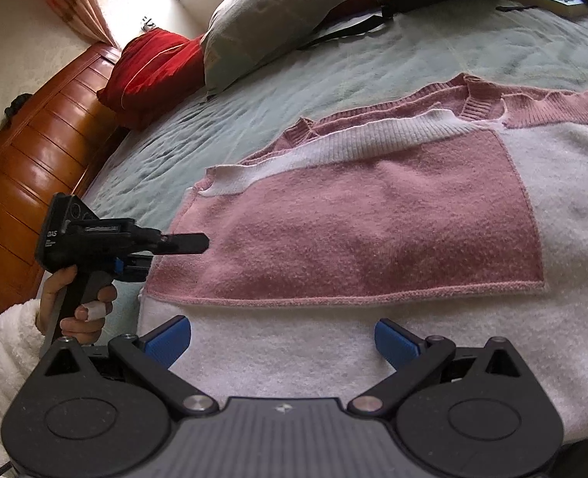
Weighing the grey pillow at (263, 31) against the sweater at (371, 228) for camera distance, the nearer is the sweater.
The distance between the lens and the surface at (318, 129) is 11.5 in.
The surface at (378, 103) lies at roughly 10.9 in from the camera.
